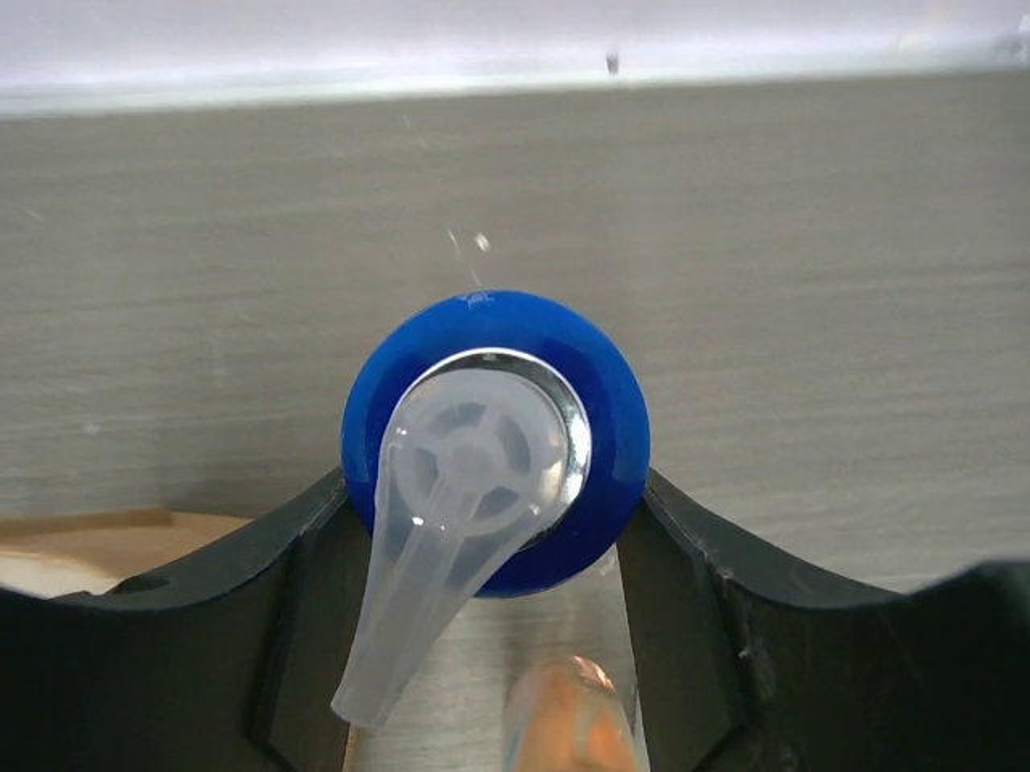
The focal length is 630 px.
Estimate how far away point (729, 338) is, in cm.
38.6
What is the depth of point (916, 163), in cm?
41.0
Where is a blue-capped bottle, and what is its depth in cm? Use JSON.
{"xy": [494, 443], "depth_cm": 9.9}
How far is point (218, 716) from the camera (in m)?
0.067
